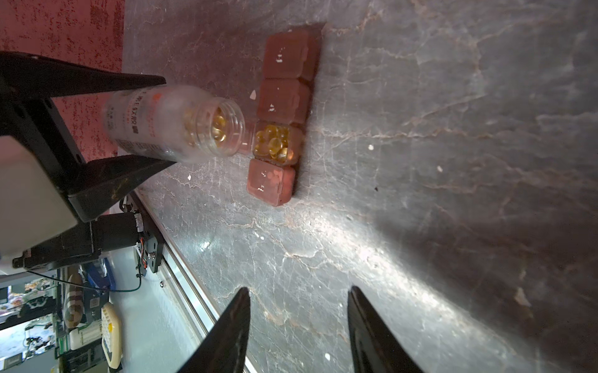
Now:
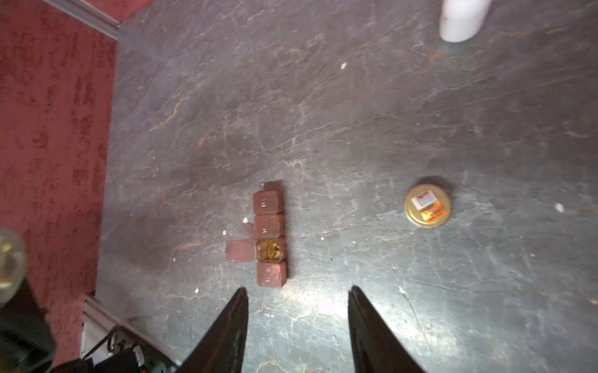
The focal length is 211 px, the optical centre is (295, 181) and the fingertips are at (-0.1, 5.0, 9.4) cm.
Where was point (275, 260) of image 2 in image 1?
[279, 162]
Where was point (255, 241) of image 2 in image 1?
[256, 124]
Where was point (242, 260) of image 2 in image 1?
[238, 152]
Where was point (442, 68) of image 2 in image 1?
out of view
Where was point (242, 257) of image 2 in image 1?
[238, 148]
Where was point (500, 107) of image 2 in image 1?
out of view
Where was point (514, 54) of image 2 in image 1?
out of view
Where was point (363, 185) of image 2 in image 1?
[523, 33]
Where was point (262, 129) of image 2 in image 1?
out of view
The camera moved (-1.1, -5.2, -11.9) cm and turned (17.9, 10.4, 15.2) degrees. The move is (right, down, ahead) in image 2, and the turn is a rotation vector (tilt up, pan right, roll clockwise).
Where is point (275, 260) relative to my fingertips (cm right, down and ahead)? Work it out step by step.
In image 1: (279, 162)
Lens distortion: small
Corrected for the turn = (279, 162) rotated by (-17.9, -10.4, -15.2) degrees = (243, 239)
Parallax in x = 243 - 275 = -32 px
Pixels from centre = 243 - 295 = -52 px
Depth = (focal length * move right - pixels from centre * move ahead) / parallax = (211 * (-1.1) - (-52) * (-11.9)) / (-32) = (-232.1 - 618.8) / (-32) = -850.9 / (-32) = 26.6 cm
Right of the camera ~ -2.5 cm
Down from the camera ~ 9.4 cm
Offset = (right, down, depth) - fingertips = (-2.5, 9.4, 26.6) - (-0.1, 5.0, 9.4) = (-2.4, 4.4, 17.2) cm
Would closing now pinch that exact spot? no
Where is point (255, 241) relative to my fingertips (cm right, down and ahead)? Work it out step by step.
In image 1: (256, 124)
Lens distortion: small
Corrected for the turn = (256, 124) rotated by (-17.9, -10.4, -15.2) degrees = (211, 207)
Parallax in x = 211 - 255 = -44 px
Pixels from centre = 211 - 295 = -84 px
Depth = (focal length * move right - pixels from centre * move ahead) / parallax = (211 * (-1.1) - (-84) * (-11.9)) / (-44) = (-232.1 - 999.6) / (-44) = -1231.7 / (-44) = 28.0 cm
Right of the camera ~ -5.3 cm
Down from the camera ~ 7.5 cm
Offset = (right, down, depth) - fingertips = (-5.3, 7.5, 28.0) - (-0.1, 5.0, 9.4) = (-5.2, 2.5, 18.6) cm
Would closing now pinch that exact spot? no
